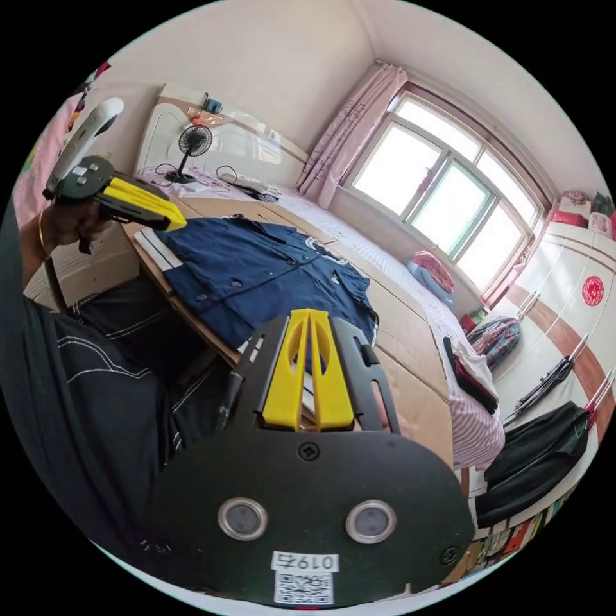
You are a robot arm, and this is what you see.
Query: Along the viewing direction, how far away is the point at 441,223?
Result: Approximately 2.88 meters.
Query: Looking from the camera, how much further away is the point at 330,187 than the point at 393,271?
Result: Approximately 0.97 meters.
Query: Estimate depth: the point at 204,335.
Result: Approximately 0.33 meters.
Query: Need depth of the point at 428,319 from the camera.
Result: Approximately 1.27 meters.
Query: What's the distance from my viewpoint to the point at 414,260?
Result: Approximately 2.65 meters.
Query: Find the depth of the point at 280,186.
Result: Approximately 2.60 meters.
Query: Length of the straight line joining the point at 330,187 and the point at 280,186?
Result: Approximately 0.96 meters.
